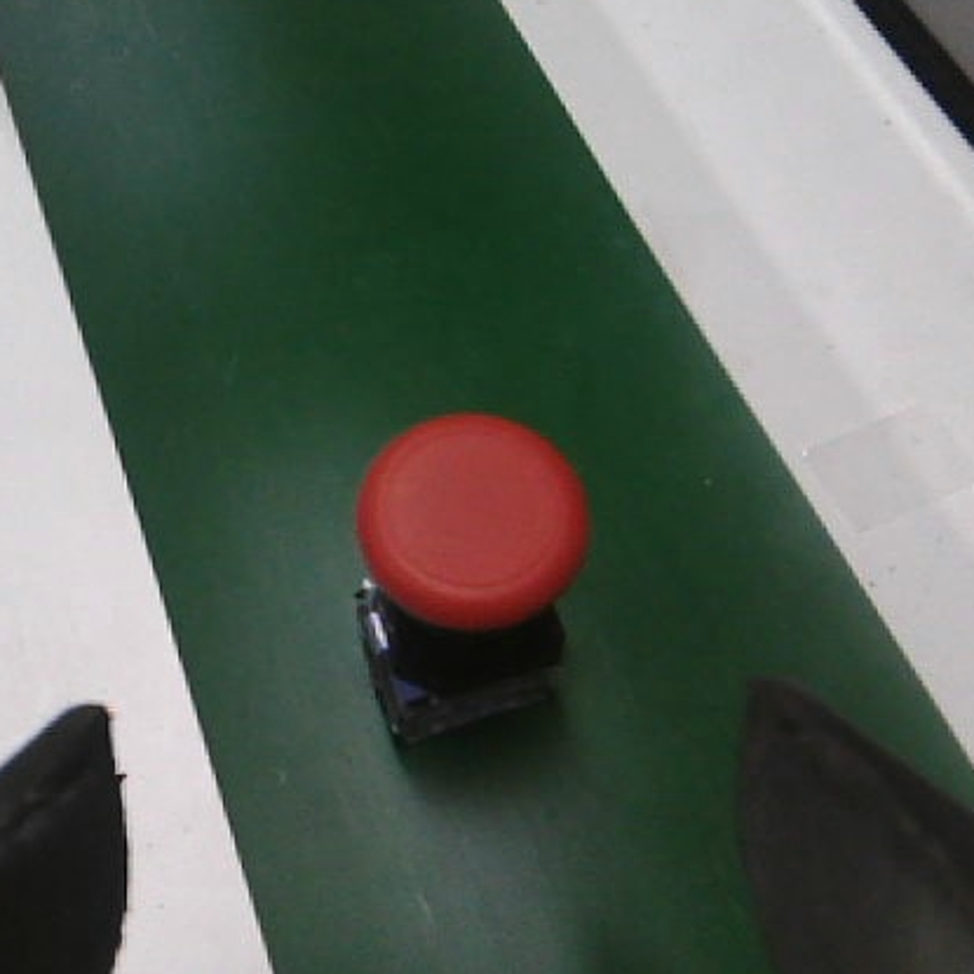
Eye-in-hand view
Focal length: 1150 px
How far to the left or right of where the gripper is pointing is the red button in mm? Right by 5 mm
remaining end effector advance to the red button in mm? 74 mm
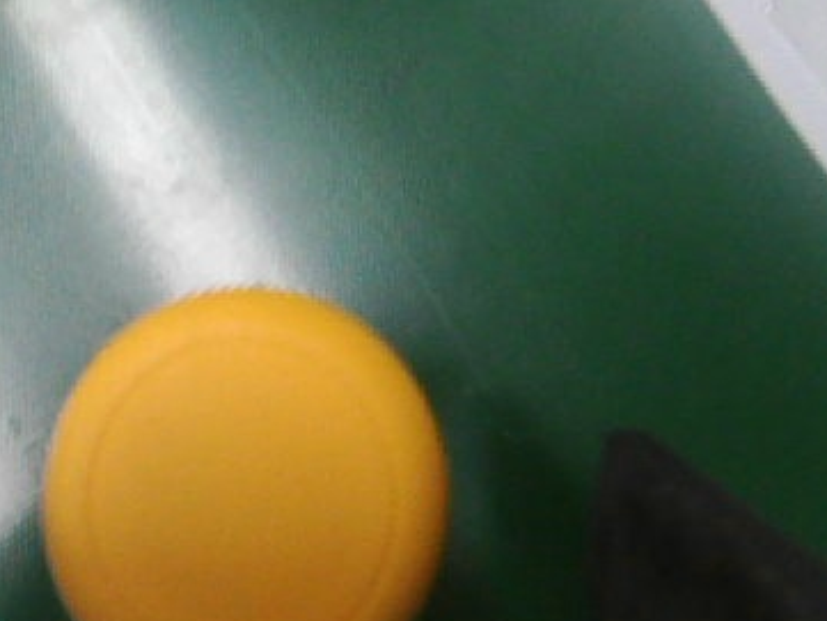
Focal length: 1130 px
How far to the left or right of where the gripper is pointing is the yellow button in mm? Left by 4 mm
